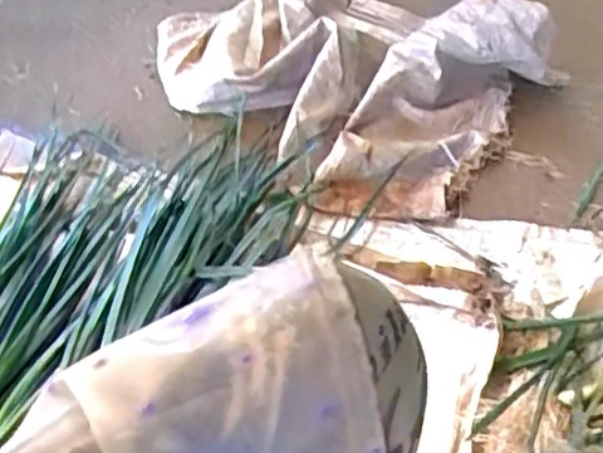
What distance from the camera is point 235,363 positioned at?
353 millimetres

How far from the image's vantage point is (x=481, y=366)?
2.669 feet

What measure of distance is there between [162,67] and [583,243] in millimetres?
744

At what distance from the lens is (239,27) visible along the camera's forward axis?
1.279m

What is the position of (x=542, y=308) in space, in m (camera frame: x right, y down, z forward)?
(0.277, 0.095, 0.885)

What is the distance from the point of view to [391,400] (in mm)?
369

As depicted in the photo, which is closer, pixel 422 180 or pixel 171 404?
pixel 171 404

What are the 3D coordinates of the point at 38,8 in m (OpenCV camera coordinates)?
(-0.519, -0.430, 1.535)

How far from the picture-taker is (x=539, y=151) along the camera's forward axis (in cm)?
105.6

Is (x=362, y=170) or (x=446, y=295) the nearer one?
(x=446, y=295)

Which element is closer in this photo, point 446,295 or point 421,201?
point 446,295

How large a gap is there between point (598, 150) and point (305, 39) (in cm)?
44.3

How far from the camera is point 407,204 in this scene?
1.005 m

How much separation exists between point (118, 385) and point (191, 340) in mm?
38

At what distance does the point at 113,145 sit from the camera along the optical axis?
115.1cm

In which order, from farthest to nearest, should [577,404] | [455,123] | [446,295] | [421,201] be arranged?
[455,123] > [421,201] > [446,295] > [577,404]

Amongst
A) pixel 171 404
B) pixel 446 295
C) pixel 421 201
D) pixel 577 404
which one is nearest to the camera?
pixel 171 404

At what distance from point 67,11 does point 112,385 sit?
1.334m

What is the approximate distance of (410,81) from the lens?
3.594 ft

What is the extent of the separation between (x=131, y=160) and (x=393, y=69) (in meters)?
0.400

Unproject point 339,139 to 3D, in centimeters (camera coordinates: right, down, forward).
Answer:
(5.2, -11.9, 104.7)

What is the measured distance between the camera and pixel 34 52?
141.6 centimetres

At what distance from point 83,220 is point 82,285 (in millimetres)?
108
